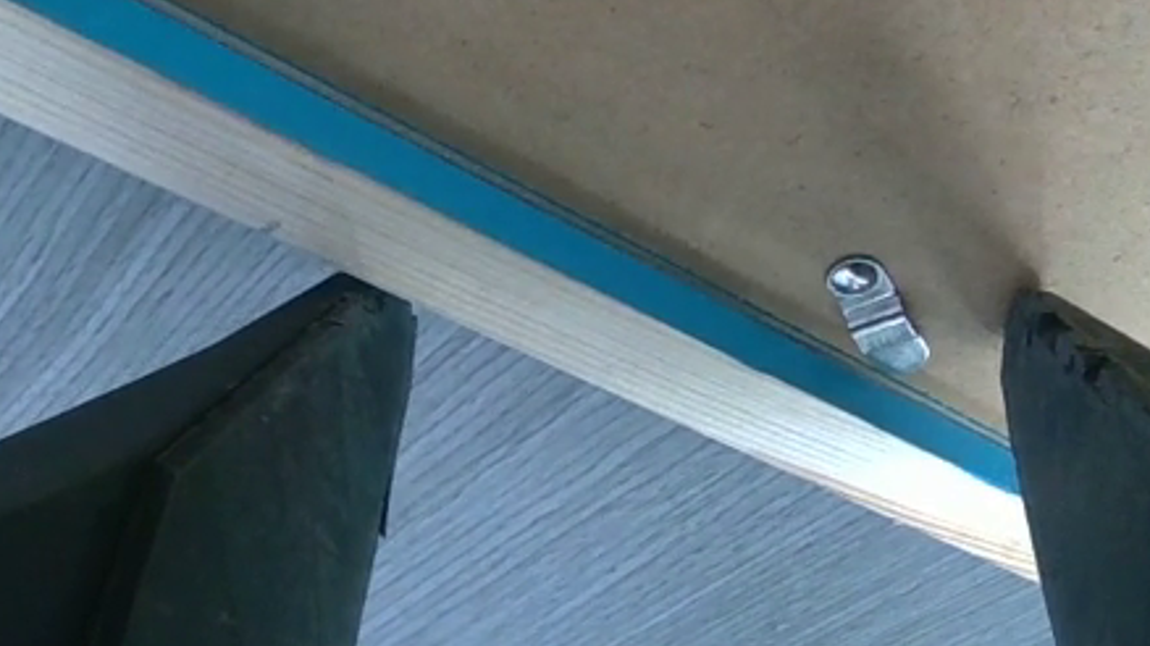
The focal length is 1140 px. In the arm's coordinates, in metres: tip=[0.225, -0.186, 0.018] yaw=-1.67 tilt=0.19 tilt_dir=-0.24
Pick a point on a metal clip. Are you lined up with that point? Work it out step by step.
Metal clip: at (867, 298)
Going straight down, the gripper lands at: (708, 307)
Gap right in the image ~ 0.021 m
Gap up in the image ~ 0.001 m
Image right, in the arm's axes = (cos(yaw), sin(yaw)) = (cos(-1.67), sin(-1.67)) = (-0.099, -0.995)
Image up, in the arm's axes = (-sin(yaw), cos(yaw)) = (0.995, -0.099)
Move = gap right * image right + gap up * image up = 0.021 * (-0.099, -0.995) + 0.001 * (0.995, -0.099) = (-0.001, -0.021) m
New position = tip + move = (0.225, -0.186) + (-0.001, -0.021) = (0.224, -0.207) m
Distance to move = sqrt((-0.001)**2 + (-0.021)**2) = 0.021 m
Lined up (within 0.02 m)? 0.021 >= 0.02, so no
